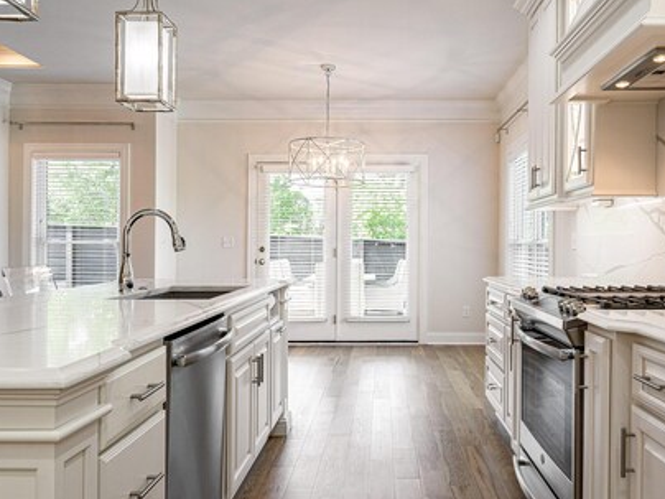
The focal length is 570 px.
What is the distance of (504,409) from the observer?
3064 millimetres

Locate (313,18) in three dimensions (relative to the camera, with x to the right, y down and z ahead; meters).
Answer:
(-0.13, -1.66, 4.18)

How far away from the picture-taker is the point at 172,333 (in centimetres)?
172

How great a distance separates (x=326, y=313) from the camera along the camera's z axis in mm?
6530

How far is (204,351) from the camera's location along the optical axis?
189 cm

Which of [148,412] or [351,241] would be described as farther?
[351,241]

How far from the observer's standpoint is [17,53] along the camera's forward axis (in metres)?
5.57

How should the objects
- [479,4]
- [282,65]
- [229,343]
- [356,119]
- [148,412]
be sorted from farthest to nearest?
1. [356,119]
2. [282,65]
3. [479,4]
4. [229,343]
5. [148,412]

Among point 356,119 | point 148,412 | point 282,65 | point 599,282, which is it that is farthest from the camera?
point 356,119

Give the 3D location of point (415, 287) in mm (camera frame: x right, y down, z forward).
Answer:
(951, 431, 6411)

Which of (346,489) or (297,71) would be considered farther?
(297,71)

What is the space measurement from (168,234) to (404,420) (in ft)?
12.8

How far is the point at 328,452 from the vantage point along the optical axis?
3.12 meters

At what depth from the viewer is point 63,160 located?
6.54 metres

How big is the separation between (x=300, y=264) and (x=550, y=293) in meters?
4.42

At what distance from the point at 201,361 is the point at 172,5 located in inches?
121

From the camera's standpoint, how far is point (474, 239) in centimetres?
632

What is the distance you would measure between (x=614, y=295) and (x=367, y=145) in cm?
456

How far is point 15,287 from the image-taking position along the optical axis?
3.80m

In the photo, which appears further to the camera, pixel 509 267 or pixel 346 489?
pixel 509 267

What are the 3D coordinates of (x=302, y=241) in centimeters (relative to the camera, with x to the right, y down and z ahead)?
(-33, -9, 657)

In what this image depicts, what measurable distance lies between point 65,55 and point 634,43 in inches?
198

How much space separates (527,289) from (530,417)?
57cm
